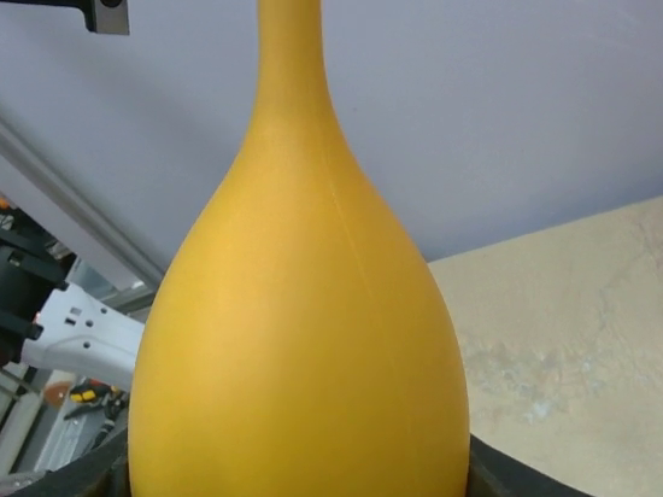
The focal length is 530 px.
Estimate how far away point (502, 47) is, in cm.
50.4
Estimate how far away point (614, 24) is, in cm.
47.7
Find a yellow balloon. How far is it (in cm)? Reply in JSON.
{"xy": [300, 409], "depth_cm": 7.3}
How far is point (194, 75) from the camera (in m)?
0.563
